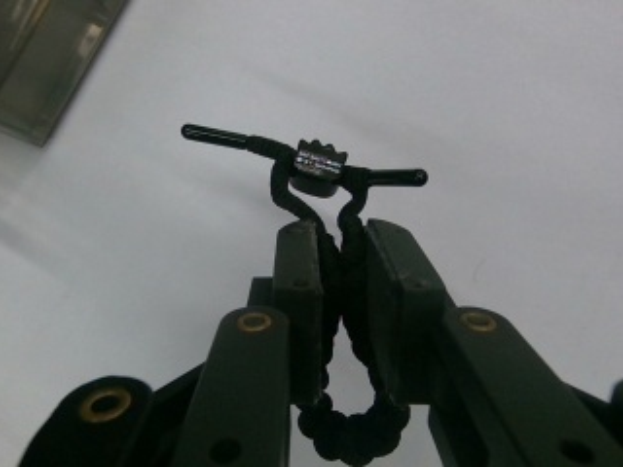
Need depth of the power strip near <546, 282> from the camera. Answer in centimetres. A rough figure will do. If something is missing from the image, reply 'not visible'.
not visible
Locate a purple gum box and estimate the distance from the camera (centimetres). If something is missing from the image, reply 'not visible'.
not visible
Point to the box. If something is missing from the image, reply 'not visible'.
<2, 59>
